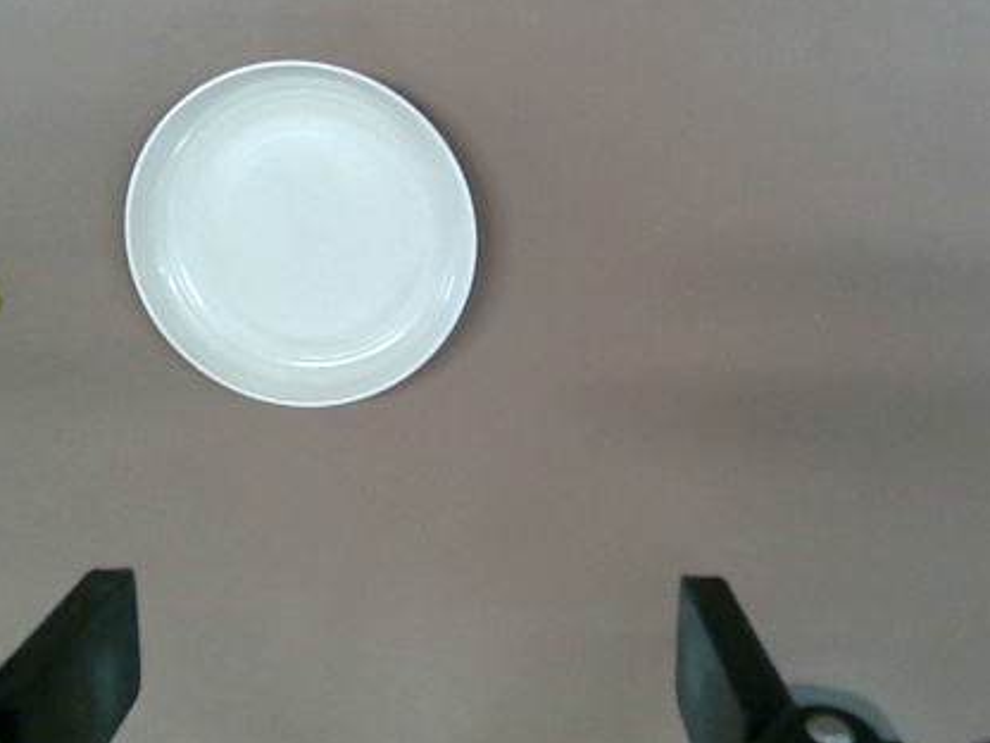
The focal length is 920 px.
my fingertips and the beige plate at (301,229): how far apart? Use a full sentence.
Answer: The beige plate at (301,229) is located 393 millimeters from the end effector's fingertips.
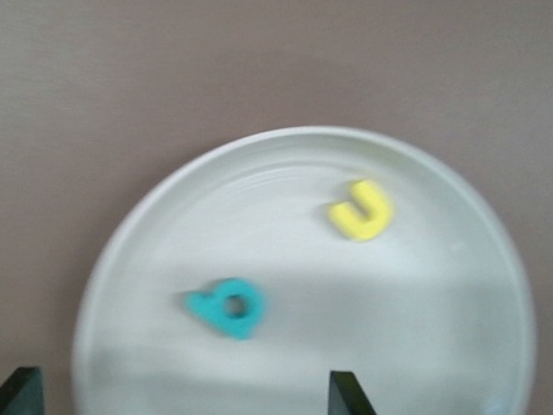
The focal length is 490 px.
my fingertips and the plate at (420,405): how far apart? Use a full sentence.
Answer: The plate at (420,405) is located 132 millimeters from the end effector's fingertips.
